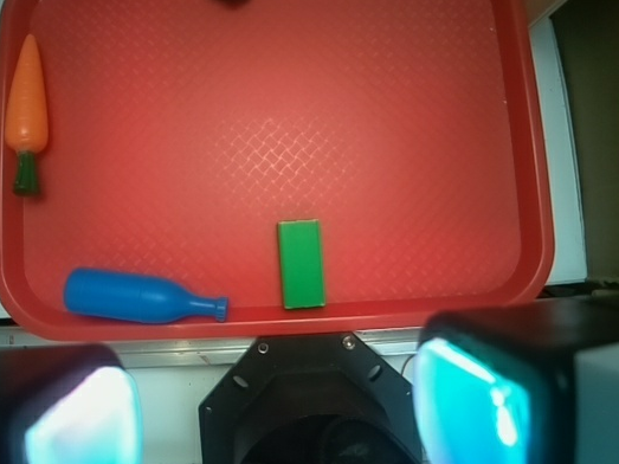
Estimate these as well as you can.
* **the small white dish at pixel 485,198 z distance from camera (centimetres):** Not in view
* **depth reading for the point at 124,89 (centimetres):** 28.7
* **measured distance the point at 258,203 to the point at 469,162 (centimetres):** 17.0
